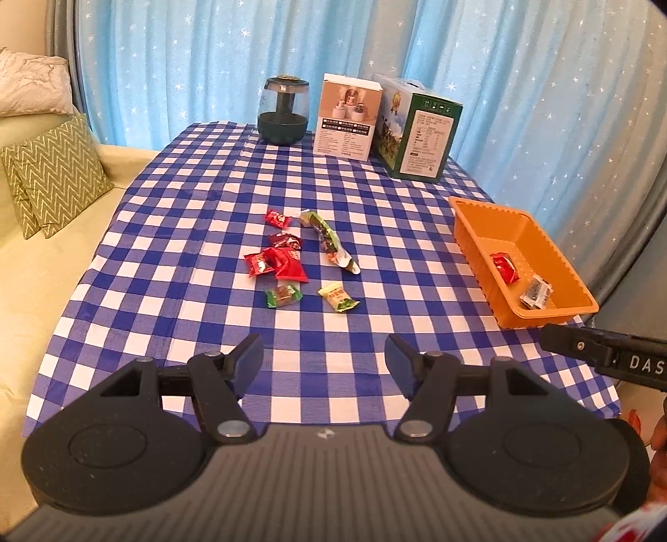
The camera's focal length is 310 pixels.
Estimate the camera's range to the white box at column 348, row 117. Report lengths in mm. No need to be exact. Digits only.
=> 651
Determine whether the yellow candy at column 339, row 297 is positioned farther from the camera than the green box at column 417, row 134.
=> no
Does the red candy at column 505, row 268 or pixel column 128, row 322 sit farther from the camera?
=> red candy at column 505, row 268
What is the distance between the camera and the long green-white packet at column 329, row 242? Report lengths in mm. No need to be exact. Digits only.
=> 431
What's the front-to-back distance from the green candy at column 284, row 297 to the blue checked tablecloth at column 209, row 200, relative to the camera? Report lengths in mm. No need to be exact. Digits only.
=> 141
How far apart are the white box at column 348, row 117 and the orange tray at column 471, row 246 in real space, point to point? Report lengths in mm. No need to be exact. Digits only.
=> 403
